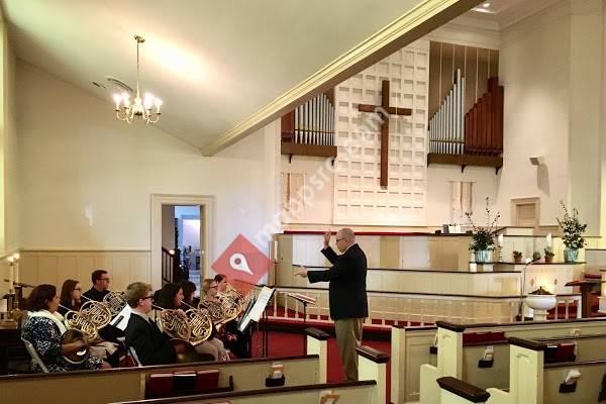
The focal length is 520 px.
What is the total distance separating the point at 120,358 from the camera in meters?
4.70

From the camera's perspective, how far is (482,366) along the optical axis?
12.0 feet

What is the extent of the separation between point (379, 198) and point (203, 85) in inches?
235

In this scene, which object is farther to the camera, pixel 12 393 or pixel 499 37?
pixel 499 37

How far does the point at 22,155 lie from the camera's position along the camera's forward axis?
24.9 ft

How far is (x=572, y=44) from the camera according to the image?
1005cm

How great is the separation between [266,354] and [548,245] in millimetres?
5201

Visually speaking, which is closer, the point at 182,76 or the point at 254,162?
the point at 182,76

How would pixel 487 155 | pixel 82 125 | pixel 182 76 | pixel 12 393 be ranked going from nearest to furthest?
pixel 12 393 → pixel 182 76 → pixel 82 125 → pixel 487 155

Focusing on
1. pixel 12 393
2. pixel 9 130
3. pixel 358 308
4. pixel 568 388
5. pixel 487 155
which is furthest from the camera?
pixel 487 155

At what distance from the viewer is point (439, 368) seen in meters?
3.68

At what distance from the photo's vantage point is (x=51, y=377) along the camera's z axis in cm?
268

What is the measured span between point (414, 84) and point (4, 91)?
25.1 ft

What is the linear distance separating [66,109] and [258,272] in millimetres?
3854

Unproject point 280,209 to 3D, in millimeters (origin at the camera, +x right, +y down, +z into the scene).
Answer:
(-403, 134, 9211)

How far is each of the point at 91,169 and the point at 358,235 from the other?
415 cm

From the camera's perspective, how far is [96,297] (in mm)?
5309

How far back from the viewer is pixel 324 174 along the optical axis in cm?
1019

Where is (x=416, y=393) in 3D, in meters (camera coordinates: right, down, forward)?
(0.91, 1.54, 4.18)

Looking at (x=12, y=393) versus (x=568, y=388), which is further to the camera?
(x=568, y=388)

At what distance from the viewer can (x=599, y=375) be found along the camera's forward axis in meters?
3.21

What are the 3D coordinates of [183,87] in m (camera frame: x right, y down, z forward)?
(-1.32, -1.27, 5.75)

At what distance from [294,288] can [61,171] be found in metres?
3.89
